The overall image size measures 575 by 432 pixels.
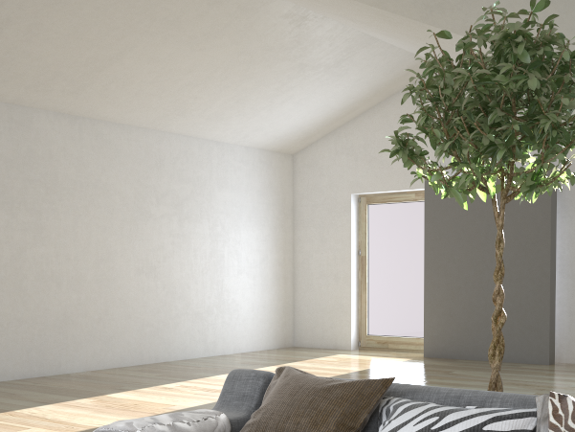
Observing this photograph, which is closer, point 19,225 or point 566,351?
point 19,225

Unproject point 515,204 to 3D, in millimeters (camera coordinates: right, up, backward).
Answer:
(2663, 124, -10067)

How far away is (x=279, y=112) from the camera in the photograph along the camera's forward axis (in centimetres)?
1089

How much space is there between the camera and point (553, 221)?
9866 millimetres

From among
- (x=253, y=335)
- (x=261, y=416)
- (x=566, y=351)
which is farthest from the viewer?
(x=253, y=335)

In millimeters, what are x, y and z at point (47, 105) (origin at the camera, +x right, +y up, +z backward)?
(-2475, 1121, -8900)

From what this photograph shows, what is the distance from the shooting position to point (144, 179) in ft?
33.0

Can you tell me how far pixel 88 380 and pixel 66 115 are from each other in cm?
285

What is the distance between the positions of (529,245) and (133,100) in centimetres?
478

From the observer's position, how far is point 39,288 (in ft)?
28.7

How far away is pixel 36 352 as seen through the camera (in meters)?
8.66

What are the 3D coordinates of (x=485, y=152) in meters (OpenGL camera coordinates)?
(0.67, 0.21, -2.93)

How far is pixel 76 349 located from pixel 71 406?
7.99 ft

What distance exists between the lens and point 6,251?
846 cm

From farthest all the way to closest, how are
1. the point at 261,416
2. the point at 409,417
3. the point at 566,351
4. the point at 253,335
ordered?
the point at 253,335 > the point at 566,351 > the point at 261,416 > the point at 409,417

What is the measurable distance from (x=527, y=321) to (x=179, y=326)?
4167 mm

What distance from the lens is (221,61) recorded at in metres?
9.19

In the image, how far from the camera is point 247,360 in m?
10.3

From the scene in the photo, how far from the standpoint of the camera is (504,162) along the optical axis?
3034 mm

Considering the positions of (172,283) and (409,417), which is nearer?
(409,417)

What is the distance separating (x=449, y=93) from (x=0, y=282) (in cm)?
644

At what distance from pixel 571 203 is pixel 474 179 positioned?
740 cm

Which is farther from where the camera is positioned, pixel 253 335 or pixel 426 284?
pixel 253 335
